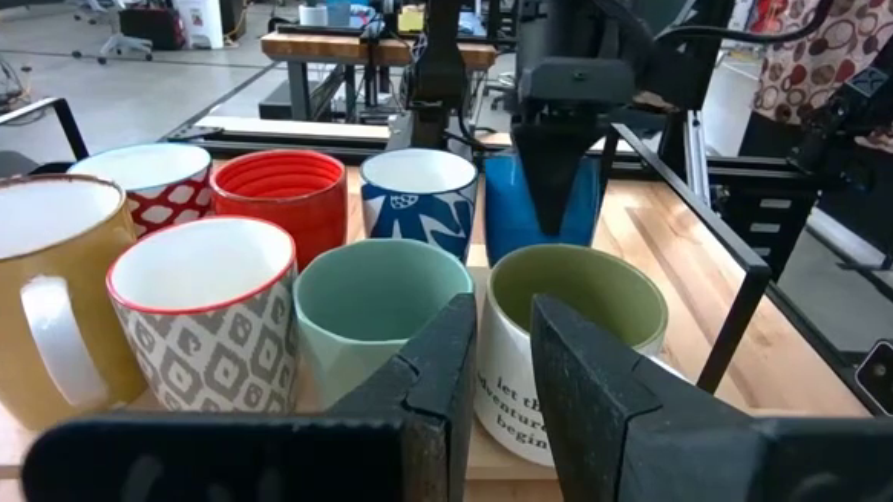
Prompt: The olive mug near (592, 294) - right of the hand or not? Answer yes or no.
Response: Yes

